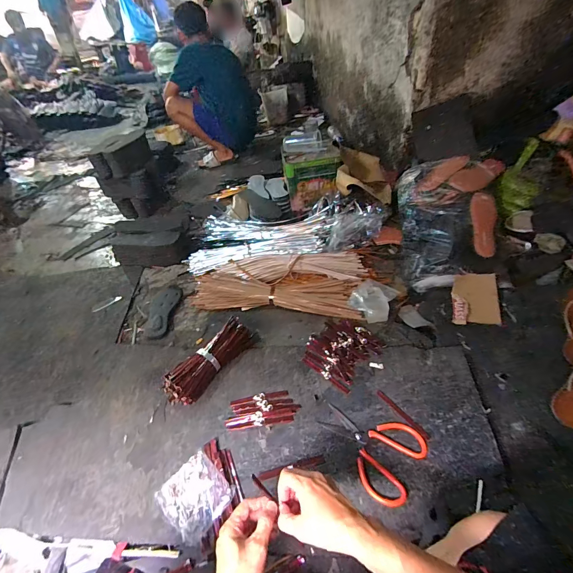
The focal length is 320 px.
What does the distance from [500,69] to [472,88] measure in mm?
81

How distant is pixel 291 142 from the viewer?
4.160ft

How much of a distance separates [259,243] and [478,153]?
832 millimetres

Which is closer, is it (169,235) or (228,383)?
(228,383)

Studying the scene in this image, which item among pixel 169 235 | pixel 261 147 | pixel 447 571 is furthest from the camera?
pixel 261 147

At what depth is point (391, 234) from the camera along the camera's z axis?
1.13 meters

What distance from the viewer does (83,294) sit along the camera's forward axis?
1120mm

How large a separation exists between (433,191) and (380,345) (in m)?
0.56

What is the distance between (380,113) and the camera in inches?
51.82

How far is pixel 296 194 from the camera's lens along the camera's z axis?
4.308ft

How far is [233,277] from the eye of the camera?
104.8cm

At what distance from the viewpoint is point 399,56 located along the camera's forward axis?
1.10m

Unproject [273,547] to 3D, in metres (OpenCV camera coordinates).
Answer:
(-0.023, 0.455, 0.553)

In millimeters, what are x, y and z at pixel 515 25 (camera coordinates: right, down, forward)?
(655, -746, 907)

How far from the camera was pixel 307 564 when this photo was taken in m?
0.54

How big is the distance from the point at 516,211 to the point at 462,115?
380 millimetres

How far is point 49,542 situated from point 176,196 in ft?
4.51

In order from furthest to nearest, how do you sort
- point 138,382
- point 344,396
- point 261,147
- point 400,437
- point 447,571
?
point 261,147 → point 138,382 → point 344,396 → point 400,437 → point 447,571

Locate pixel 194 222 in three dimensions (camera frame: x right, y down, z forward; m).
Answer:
(-0.403, -0.280, 1.385)

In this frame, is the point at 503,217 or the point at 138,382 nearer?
the point at 138,382

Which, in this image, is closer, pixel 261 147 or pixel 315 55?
pixel 261 147

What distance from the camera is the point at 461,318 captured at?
87.4 centimetres

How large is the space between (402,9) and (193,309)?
1.19m
